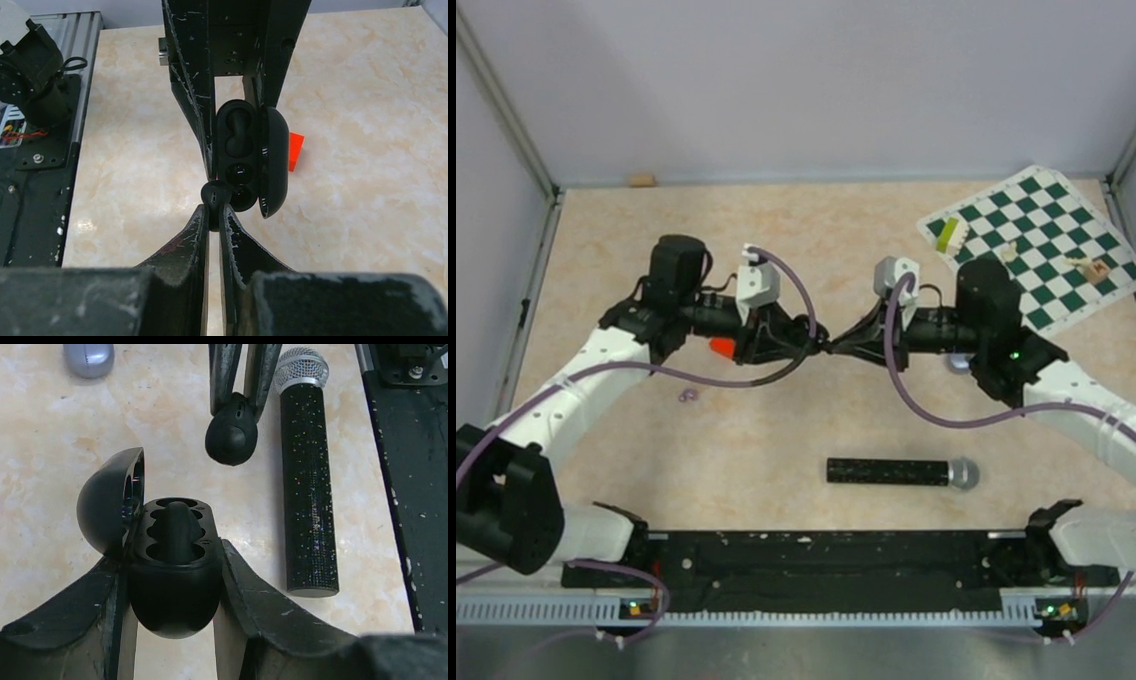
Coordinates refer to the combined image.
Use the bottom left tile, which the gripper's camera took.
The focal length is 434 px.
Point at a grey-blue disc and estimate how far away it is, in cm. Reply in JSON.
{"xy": [89, 349], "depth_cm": 41.2}
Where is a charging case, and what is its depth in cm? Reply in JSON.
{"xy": [174, 594], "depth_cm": 9.9}
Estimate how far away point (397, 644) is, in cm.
3.4
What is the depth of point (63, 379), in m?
0.43
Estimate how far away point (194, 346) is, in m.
0.46
